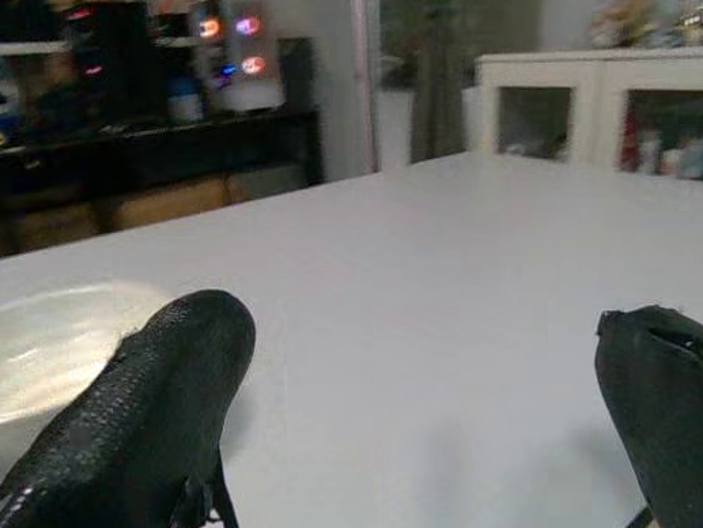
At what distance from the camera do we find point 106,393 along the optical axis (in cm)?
6.7

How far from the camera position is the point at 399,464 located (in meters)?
0.285

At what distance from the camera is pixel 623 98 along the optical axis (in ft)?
3.752

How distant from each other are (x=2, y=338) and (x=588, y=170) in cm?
81.2

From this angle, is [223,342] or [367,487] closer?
[223,342]

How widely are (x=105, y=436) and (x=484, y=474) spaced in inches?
9.72

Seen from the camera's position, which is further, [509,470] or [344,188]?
[344,188]

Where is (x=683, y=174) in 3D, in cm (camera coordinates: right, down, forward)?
(68.3, -18.4, 111.8)

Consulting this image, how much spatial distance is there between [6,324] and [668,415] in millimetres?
345

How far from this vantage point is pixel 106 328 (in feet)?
1.114

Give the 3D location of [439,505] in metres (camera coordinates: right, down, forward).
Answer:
(0.042, 0.114, 0.259)

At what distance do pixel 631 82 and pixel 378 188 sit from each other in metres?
0.637

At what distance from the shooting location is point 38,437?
2.51 inches

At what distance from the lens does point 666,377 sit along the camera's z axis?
0.079 metres

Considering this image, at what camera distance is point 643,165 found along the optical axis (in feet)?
3.888

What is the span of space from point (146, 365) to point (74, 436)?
13 millimetres

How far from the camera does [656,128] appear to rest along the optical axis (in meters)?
1.154

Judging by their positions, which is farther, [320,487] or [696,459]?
[320,487]

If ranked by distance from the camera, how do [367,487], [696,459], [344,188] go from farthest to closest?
[344,188]
[367,487]
[696,459]

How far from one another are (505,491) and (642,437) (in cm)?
19.8

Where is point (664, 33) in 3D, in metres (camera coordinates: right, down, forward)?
(0.630, -0.465, 1.101)

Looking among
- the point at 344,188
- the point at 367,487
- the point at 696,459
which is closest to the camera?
the point at 696,459

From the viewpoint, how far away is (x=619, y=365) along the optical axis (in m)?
0.092
